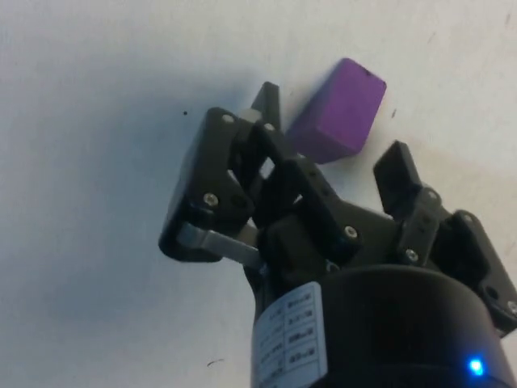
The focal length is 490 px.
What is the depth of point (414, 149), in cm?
27.4
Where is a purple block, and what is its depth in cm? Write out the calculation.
Position in the image: (331, 129)
Edges: (313, 98), (367, 134)
Size in pixels = √((367 - 313)² + (134 - 98)²) = 65 px
Real size ≈ 3.3 cm
Distance from the camera = focal length · real size / size in pixels = 490 · 3.3 / 65 = 24.9 cm
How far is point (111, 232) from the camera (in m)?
0.308
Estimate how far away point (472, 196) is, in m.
0.294
